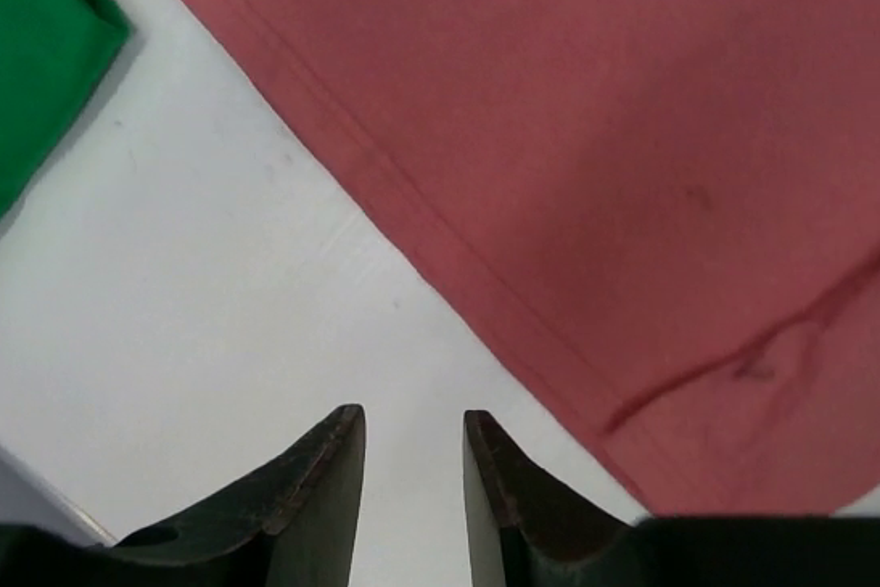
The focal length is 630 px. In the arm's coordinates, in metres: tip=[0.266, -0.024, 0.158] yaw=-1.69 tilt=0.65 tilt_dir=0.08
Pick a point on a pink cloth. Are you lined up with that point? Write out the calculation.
Pink cloth: pixel (670, 169)
Spot straight below the gripper: (471, 310)
Error right in the picture ~ 0.081 m
Error up in the picture ~ 0.063 m
Picture right, in the arm's axes = (cos(yaw), sin(yaw)) = (cos(-1.69), sin(-1.69)) = (-0.119, -0.993)
Picture up, in the arm's axes = (-sin(yaw), cos(yaw)) = (0.993, -0.119)
Move = error right * picture right + error up * picture up = 0.081 * (-0.119, -0.993) + 0.063 * (0.993, -0.119) = (0.053, -0.088) m
New position = tip + move = (0.266, -0.024) + (0.053, -0.088) = (0.319, -0.112) m
Distance to move = sqrt(0.053**2 + (-0.088)**2) = 0.103 m
Lined up (within 0.02 m)? 0.103 >= 0.02, so no
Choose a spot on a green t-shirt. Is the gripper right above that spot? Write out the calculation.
Green t-shirt: pixel (26, 32)
Spot straight below the gripper: (471, 310)
Error right in the picture ~ -0.189 m
Error up in the picture ~ 0.118 m
Picture right, in the arm's axes = (cos(yaw), sin(yaw)) = (cos(-1.69), sin(-1.69)) = (-0.119, -0.993)
Picture up, in the arm's axes = (-sin(yaw), cos(yaw)) = (0.993, -0.119)
Move = error right * picture right + error up * picture up = -0.189 * (-0.119, -0.993) + 0.118 * (0.993, -0.119) = (0.140, 0.174) m
New position = tip + move = (0.266, -0.024) + (0.140, 0.174) = (0.406, 0.150) m
Distance to move = sqrt(0.140**2 + 0.174**2) = 0.223 m
Lined up (within 0.02 m)? 0.223 >= 0.02, so no
